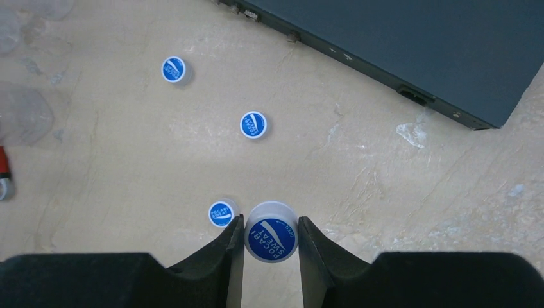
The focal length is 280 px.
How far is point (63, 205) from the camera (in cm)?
34.8
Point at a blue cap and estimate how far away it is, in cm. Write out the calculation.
Pixel: (254, 125)
Opposite edges: (240, 124), (267, 124)
Span in pixels = 267 - 240 = 27 px
True span ≈ 2.9 cm
Distance = focal length · true span / span in pixels = 280 · 2.9 / 27 = 30.1 cm
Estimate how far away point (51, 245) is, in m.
0.353
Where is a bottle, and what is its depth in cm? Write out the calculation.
Pixel: (25, 111)
Opposite edges: (26, 87), (26, 144)
Span in pixels = 144 - 87 = 57 px
True span ≈ 7.2 cm
Distance = focal length · true span / span in pixels = 280 · 7.2 / 57 = 35.4 cm
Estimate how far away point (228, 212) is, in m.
0.300
